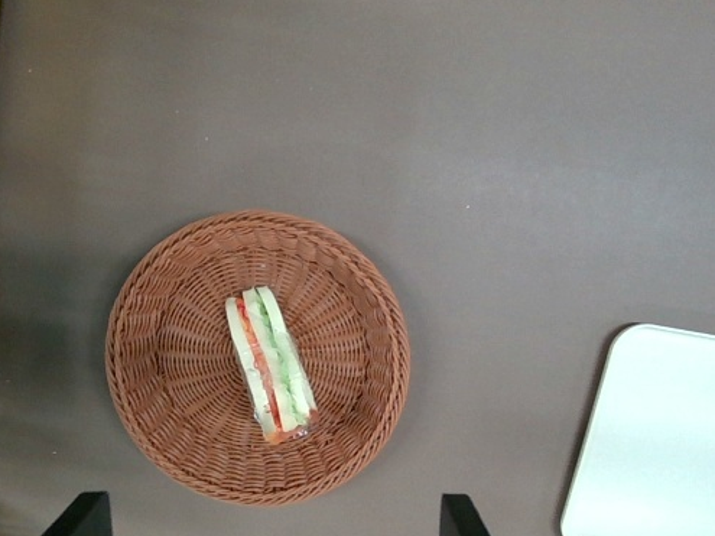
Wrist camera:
Align with the sandwich: left or right?
1) right
2) left
2) left
By how much should the gripper move forward to bring its tips level with the sandwich?
1) 20.3 cm
2) 33.0 cm
3) 53.7 cm
4) 12.5 cm
2) 33.0 cm
